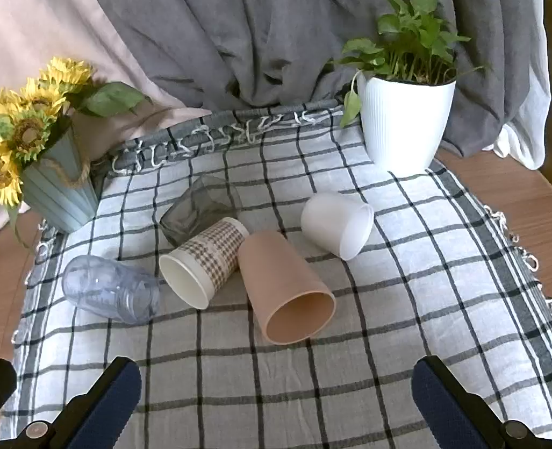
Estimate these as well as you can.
nearer to lens (point column 179, row 312 / point column 151, row 434): Point column 151, row 434
nearer the camera, point column 521, row 148 or point column 394, row 360: Point column 394, row 360
deeper of point column 37, row 79 and point column 496, row 332: Point column 37, row 79
